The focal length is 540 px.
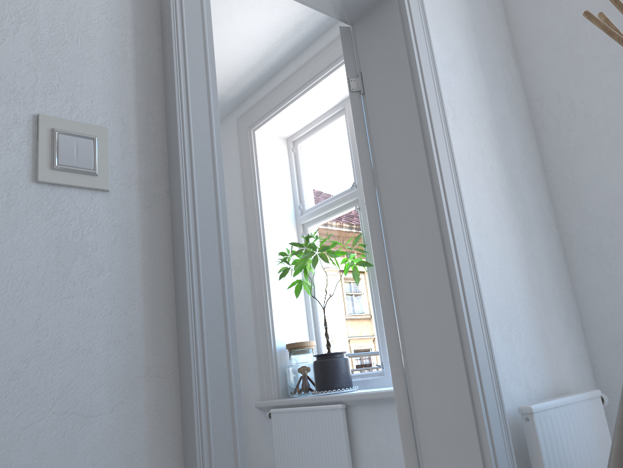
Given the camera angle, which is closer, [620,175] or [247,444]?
[620,175]

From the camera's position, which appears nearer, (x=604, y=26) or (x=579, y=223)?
(x=604, y=26)

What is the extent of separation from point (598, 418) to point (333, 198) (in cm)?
230

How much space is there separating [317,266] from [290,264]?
20 cm

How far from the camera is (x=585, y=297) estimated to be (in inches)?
80.9

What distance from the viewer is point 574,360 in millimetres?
1947

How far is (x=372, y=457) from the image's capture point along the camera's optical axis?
2825mm

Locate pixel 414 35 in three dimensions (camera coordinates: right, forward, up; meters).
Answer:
(0.34, 1.77, 0.66)

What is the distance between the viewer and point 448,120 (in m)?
1.85

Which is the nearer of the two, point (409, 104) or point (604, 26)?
point (604, 26)

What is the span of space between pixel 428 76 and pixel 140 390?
1.32 metres

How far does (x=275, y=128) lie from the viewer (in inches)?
156

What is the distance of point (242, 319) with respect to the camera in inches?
153

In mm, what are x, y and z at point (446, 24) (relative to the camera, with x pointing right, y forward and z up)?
(507, 2028, 805)

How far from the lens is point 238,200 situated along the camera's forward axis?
405 centimetres

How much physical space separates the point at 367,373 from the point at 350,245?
2.74 ft

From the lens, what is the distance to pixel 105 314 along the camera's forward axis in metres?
0.94

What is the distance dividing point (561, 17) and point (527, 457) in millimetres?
1715

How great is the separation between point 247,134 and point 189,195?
3036 mm

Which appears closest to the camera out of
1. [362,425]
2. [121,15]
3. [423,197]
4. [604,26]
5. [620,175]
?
[121,15]

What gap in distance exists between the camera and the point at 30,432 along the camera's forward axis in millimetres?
818

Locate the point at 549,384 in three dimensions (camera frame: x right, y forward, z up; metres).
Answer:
(0.79, 1.80, -0.48)

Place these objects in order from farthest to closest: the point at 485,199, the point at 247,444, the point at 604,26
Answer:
the point at 247,444 → the point at 485,199 → the point at 604,26
